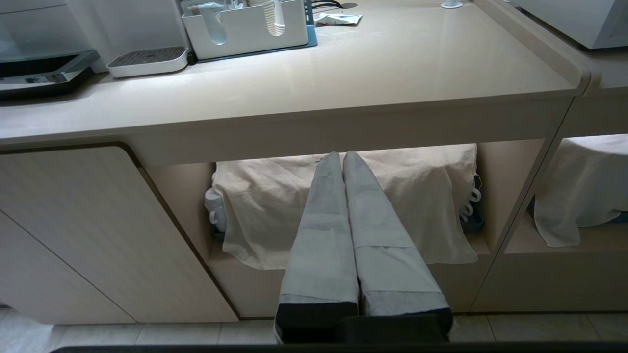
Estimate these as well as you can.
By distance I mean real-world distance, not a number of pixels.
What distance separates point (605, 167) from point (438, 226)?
41.8 cm
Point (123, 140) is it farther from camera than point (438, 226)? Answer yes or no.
No
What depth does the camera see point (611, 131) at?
58.6 cm
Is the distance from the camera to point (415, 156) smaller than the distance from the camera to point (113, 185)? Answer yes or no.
No
